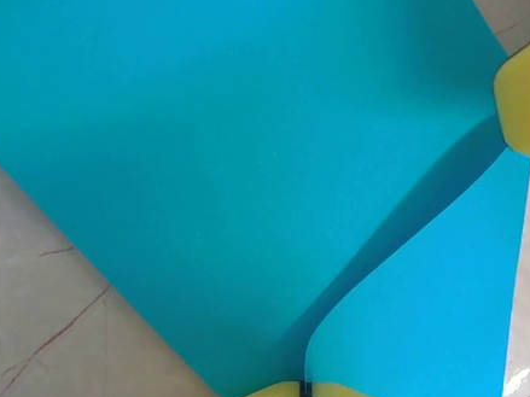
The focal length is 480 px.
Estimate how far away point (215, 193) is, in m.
0.08
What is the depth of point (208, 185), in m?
0.08
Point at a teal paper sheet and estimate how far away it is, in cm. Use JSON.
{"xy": [217, 109], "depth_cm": 8.3}
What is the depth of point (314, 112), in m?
0.09
